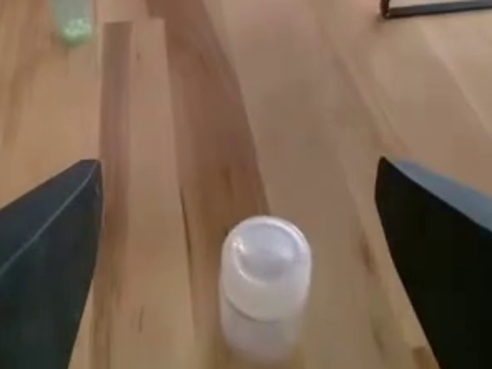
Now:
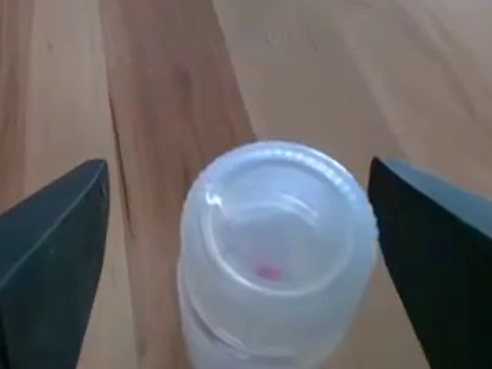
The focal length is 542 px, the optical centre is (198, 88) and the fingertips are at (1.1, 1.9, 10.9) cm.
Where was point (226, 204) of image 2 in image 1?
[243, 246]
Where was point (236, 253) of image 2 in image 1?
[247, 267]
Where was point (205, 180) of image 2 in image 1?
[233, 233]
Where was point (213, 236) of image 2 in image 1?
[236, 259]
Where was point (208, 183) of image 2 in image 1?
[235, 235]
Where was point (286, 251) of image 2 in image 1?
[271, 268]
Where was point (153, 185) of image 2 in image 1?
[206, 245]
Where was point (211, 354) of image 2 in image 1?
[238, 328]
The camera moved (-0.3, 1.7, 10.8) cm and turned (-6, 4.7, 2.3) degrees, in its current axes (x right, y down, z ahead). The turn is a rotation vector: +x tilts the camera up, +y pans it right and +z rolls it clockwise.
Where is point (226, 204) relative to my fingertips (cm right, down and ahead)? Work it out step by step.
Match in image 1: (243, 246)
Lens distortion: small, but the point shifts too little to triangulate reliably
Estimated depth ≈ 9.1 cm
Right of the camera = (x - centre x) · depth / focal length = (226 - 198) · 9.1 / 542 = 0.5 cm
Down from the camera = (y - centre y) · depth / focal length = (204 - 88) · 9.1 / 542 = 1.9 cm
Offset = (right, down, depth) - fingertips = (0.5, 1.9, 9.1) - (1.1, 1.9, 10.9) = (-0.6, 0.0, -1.8) cm
Between the fingers? yes
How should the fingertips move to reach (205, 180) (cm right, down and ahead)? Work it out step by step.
Match in image 1: (233, 233)
Lens distortion: small, but the point shifts too little to triangulate reliably
Estimated depth ≈ 9.2 cm
Right of the camera = (x - centre x) · depth / focal length = (205 - 198) · 9.2 / 542 = 0.1 cm
Down from the camera = (y - centre y) · depth / focal length = (180 - 88) · 9.2 / 542 = 1.6 cm
Offset = (right, down, depth) - fingertips = (0.1, 1.6, 9.2) - (1.1, 1.9, 10.9) = (-1.0, -0.3, -1.7) cm
Between the fingers? yes
